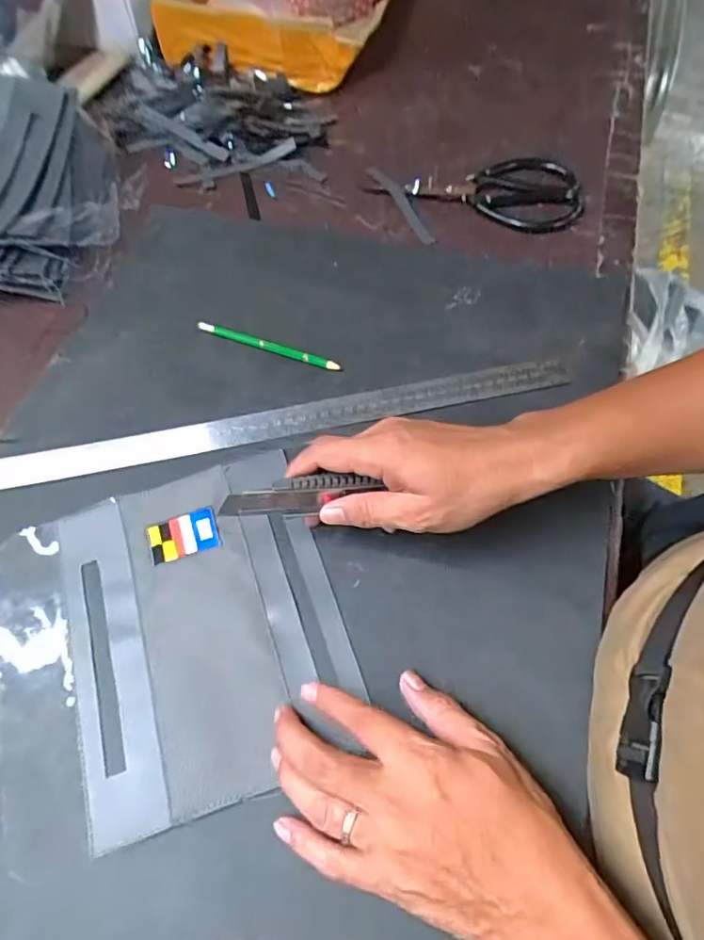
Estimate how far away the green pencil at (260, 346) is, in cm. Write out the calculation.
Edge pixels: (196, 324), (341, 369)
Real span across the view ≈ 13.3 cm
Apparent span = √((341 - 196)² + (369 - 324)²) = 152 px
Focal length ≈ 560 px
Distance = focal length × real span / apparent span = 560 × 13.3 / 152 = 49.0 cm
